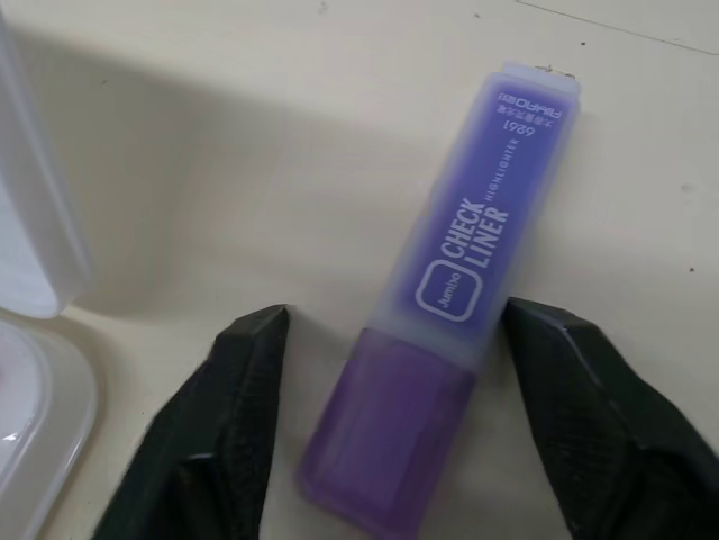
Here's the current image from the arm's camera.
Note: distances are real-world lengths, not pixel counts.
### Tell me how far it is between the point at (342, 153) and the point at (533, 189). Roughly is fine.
5 cm

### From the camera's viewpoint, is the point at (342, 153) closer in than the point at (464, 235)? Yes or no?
no

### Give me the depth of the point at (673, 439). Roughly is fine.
6 cm

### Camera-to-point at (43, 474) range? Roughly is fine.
9 cm

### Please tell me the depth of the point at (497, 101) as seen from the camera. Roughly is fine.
11 cm

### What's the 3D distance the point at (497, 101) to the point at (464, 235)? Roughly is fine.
4 cm

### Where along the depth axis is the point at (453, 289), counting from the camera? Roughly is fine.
9 cm

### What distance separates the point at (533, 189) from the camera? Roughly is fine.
10 cm

